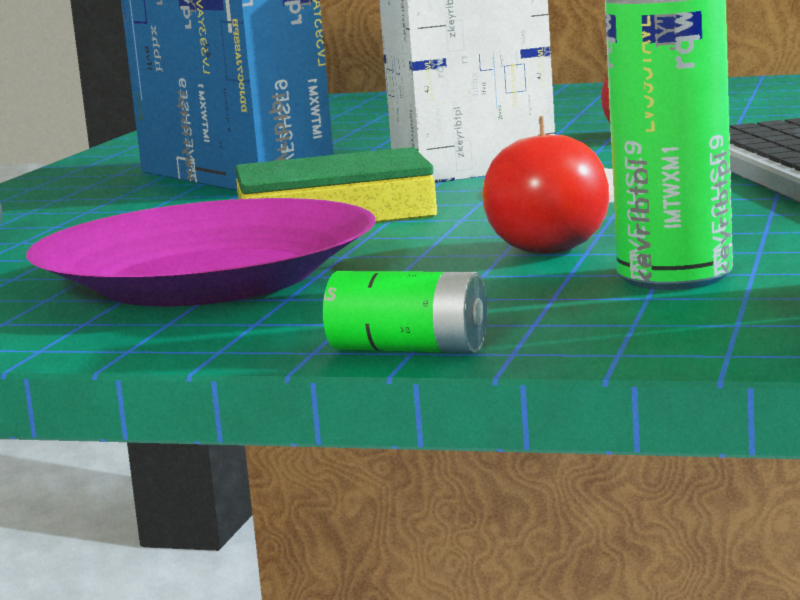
What's the 3D distance the sponge at (350, 181) to the plate at (202, 249)? Answer in cm. 9.8 centimeters
How far away does the battery at (405, 311) sit from the point where this was shot? Answer in cm. 65.1 centimeters
Tell me the distance from the viewpoint to the surface at (33, 249). Answer in cm. 81.4 centimeters
Quick sanity check: the sponge at (350, 181) more than 50 centimeters out from the camera? Yes
Less than 160 centimeters from the camera: is that where the surface at (129, 27) is? Yes
Need the closer of the surface at (659, 16) and the surface at (365, 221) to the camera. The surface at (659, 16)
By what amount is the surface at (242, 212) deeper than the surface at (622, 113)? Answer in cm. 17.2 centimeters
